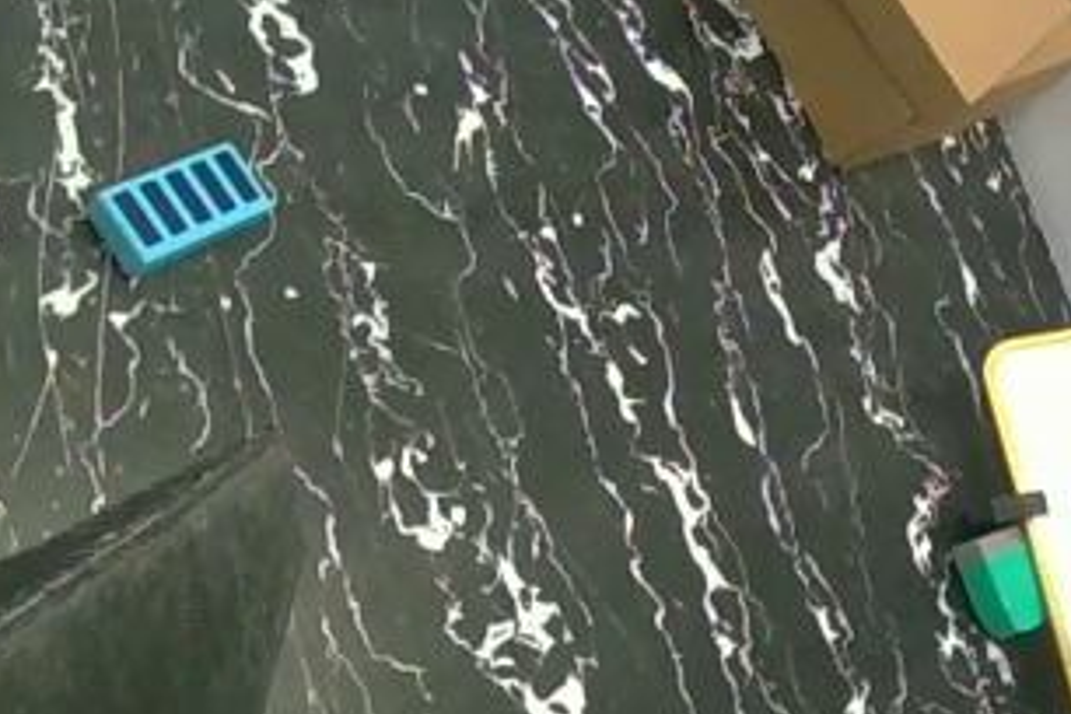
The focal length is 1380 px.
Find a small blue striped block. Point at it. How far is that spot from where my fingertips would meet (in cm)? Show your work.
Where the fingertips would meet: pixel (696, 478), depth ~ 14.9 cm
Small blue striped block: pixel (159, 215), depth ~ 47.0 cm
Ahead = object depth - fingertip depth = 47.0 - 14.9 = 32.1 cm
Right of the fingertips ~ -18.8 cm
Down from the fingertips ~ -4.9 cm
Total distance = sqrt(ahead**2 + right**2 + down**2) = sqrt(32.1**2 + (-18.8)**2 + (-4.9)**2) = 37.5 cm
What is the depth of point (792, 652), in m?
0.611
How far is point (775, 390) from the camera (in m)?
0.673
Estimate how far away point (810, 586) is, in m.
0.635
